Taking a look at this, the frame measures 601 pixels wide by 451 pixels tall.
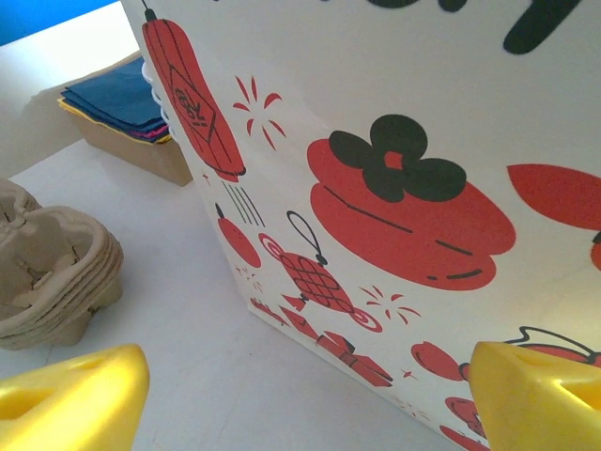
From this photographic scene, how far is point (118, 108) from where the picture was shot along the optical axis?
41.7 cm

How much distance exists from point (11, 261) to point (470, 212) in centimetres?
34.1

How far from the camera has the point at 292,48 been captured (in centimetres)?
9.5

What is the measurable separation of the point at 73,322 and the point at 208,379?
0.369ft

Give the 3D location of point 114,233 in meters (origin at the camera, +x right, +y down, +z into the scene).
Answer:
(-0.193, 0.009, 0.378)

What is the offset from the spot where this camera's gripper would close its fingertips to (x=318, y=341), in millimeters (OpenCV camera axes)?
(10, 40, 143)

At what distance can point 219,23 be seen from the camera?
104 mm

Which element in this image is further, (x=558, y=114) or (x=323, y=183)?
(x=323, y=183)

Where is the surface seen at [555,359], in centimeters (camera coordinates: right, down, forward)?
(5.4, 2.9, 7.8)

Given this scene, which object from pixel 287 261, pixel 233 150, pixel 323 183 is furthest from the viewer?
pixel 287 261

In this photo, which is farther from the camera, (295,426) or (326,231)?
(295,426)

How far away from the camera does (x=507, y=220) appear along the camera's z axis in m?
0.09

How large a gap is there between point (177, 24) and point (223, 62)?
2.0cm

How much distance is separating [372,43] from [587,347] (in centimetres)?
9.9

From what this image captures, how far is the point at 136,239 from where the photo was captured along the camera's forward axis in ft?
1.21

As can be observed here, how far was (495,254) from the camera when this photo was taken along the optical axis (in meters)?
0.10

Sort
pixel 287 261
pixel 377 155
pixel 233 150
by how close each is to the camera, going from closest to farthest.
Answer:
pixel 377 155, pixel 233 150, pixel 287 261

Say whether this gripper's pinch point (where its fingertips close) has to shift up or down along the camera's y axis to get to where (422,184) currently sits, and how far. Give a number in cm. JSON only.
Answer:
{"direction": "up", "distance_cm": 4.6}

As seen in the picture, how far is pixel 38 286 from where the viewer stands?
0.30m

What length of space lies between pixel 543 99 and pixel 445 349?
0.11 meters

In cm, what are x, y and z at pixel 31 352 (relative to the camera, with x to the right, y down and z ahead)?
(-21.9, 10.4, 29.7)

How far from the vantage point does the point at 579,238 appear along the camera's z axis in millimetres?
83

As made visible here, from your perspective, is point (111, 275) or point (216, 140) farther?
point (111, 275)

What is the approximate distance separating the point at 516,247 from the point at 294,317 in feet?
0.52

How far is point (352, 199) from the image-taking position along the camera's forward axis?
120 mm

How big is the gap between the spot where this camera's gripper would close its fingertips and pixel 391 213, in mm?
51

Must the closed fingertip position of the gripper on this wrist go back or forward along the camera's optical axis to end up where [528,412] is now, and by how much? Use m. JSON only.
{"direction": "back", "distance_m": 0.023}
